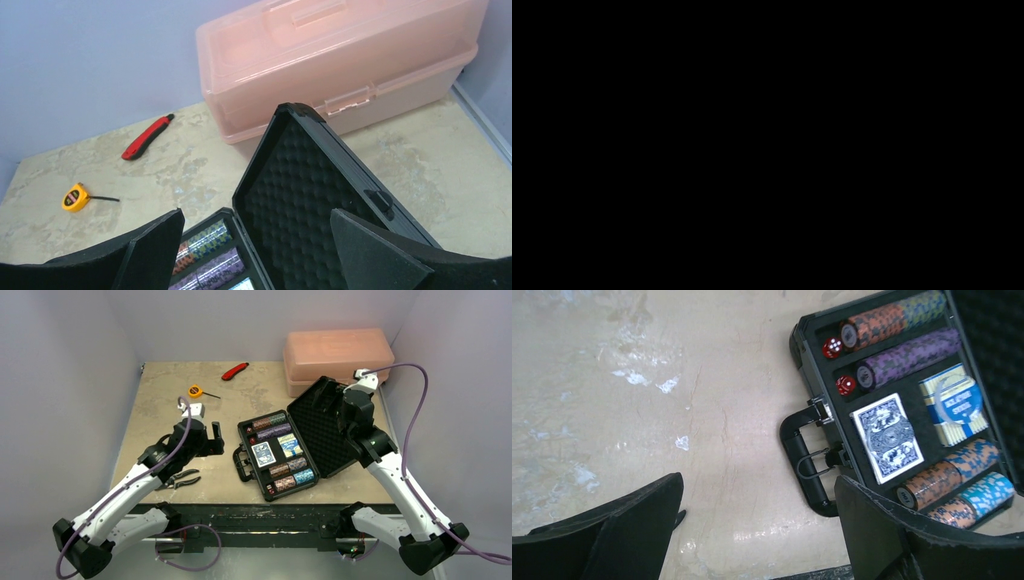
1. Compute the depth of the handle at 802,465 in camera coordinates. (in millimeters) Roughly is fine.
320
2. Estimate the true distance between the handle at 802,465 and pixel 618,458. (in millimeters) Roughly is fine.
214
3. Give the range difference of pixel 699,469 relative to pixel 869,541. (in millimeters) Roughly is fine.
216
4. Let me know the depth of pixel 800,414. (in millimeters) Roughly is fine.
310
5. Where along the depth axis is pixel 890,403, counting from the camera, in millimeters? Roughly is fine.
308
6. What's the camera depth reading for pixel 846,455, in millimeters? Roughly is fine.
301
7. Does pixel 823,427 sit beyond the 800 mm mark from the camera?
Nope
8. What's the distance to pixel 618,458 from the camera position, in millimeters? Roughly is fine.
293
